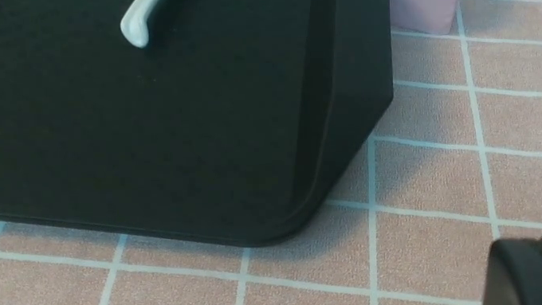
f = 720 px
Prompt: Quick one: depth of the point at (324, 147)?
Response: Approx. 29.1 cm.

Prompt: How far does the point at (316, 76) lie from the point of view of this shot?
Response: Approx. 33.6 cm.

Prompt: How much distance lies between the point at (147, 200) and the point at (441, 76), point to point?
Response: Approx. 15.7 cm.

